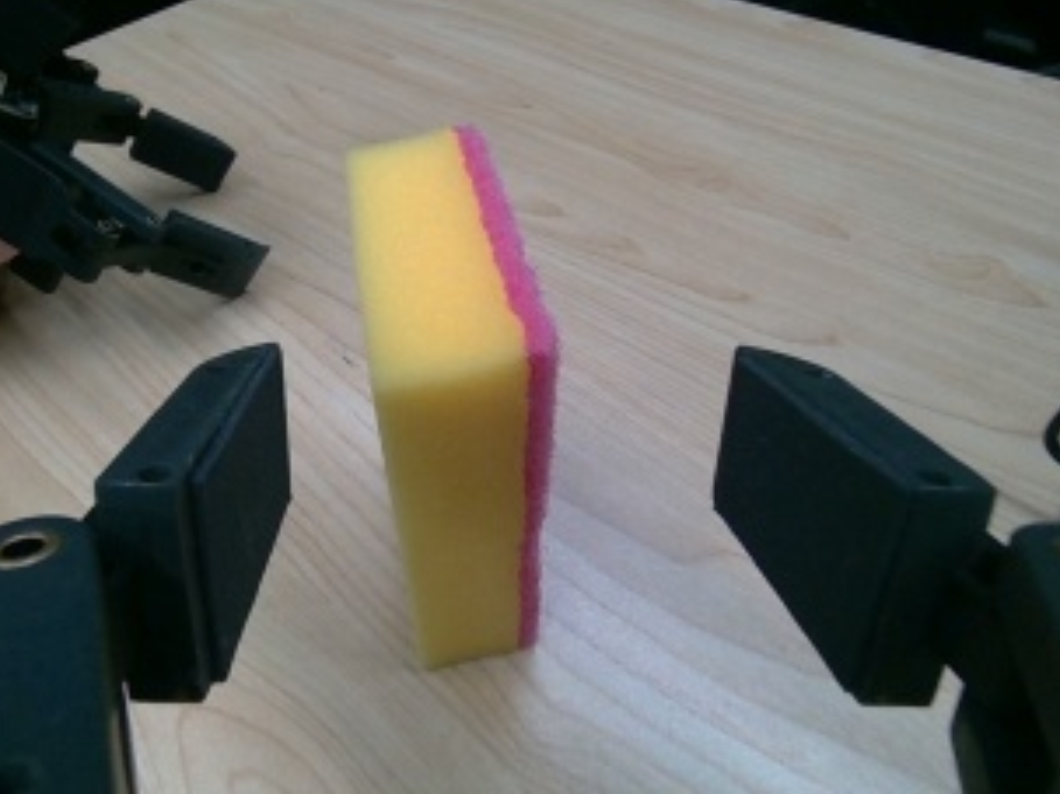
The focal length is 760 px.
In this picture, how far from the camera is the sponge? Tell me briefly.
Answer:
Roughly 11.4 centimeters.
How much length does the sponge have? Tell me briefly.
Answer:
12.1 centimeters or so.
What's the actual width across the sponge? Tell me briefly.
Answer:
roughly 2.7 centimeters
